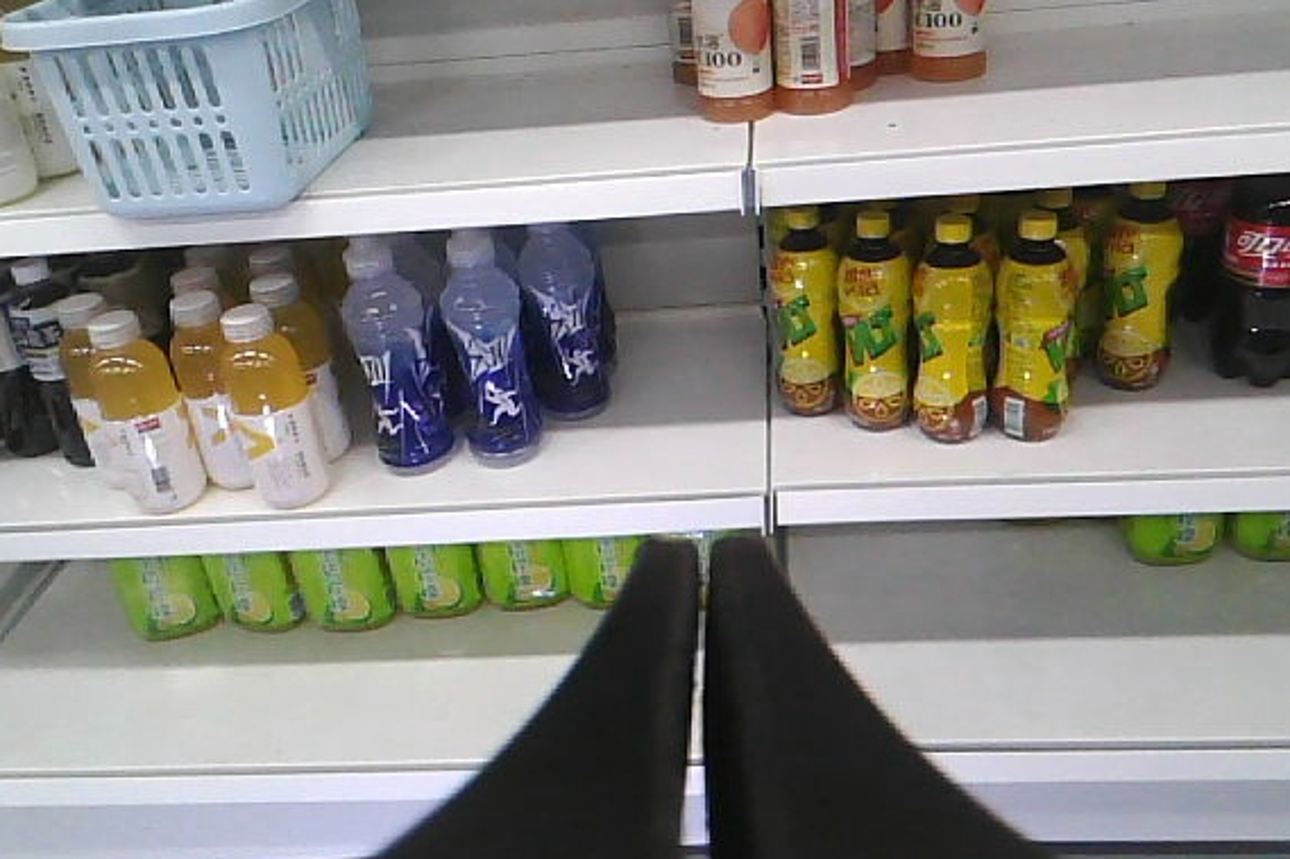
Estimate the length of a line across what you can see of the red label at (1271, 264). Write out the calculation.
Physical span: about 5.5 cm
Edges: (1270, 286), (1273, 225)
Span in the image = sqrt((1273 - 1270)^2 + (286 - 225)^2) = 61 px
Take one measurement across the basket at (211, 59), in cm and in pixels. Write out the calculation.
Physical span: about 26.0 cm
Edges: (40, 73), (363, 48)
Span in the image = sqrt((363 - 40)^2 + (73 - 48)^2) = 324 px
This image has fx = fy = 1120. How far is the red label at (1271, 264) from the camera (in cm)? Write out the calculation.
Depth = focal length * physical span / span in the image = 1120 * 5.5 / 61 = 101.0 cm
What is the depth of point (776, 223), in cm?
102.6
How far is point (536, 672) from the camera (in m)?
1.169
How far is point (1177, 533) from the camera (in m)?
1.187
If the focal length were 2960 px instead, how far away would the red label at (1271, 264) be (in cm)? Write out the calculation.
Depth = focal length * physical span / span in the image = 2960 * 5.5 / 61 = 266.9 cm
